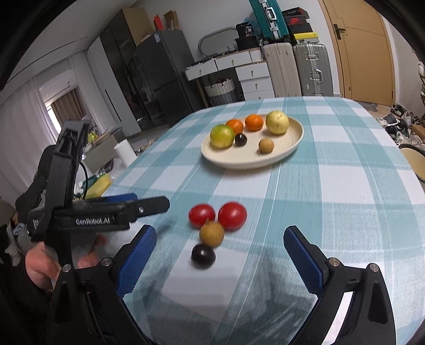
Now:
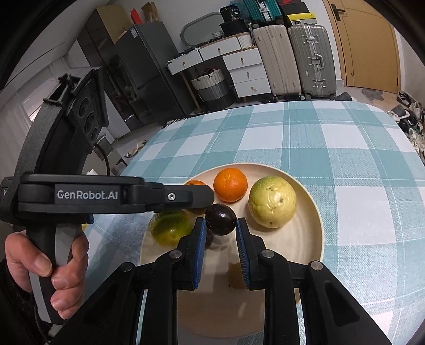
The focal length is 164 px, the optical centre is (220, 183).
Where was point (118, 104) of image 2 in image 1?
[133, 104]
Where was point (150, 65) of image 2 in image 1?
[169, 70]
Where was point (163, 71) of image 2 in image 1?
[180, 76]
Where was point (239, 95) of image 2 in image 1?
hidden
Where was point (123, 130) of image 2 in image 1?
[134, 130]
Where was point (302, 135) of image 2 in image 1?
[293, 110]
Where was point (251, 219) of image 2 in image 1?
[266, 135]
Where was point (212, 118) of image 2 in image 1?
[234, 105]
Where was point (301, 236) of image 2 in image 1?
[293, 136]
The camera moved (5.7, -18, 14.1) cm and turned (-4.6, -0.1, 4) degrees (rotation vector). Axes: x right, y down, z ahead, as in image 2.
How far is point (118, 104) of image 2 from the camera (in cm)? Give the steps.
Match in image 1: (133, 104)
Lens distortion: too large to triangulate
Depth ≈ 246.7 cm
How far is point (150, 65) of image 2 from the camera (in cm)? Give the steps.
Match in image 1: (169, 70)
Lens distortion: too large to triangulate
Depth ≈ 153.7 cm
